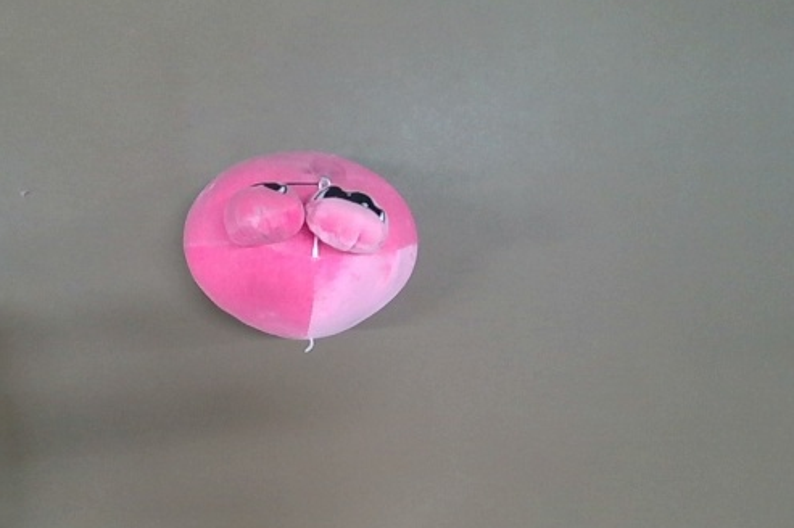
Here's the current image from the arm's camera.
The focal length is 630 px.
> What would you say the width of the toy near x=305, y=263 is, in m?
Maybe 0.163 metres.
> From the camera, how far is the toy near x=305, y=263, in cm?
43.8 centimetres, roughly.
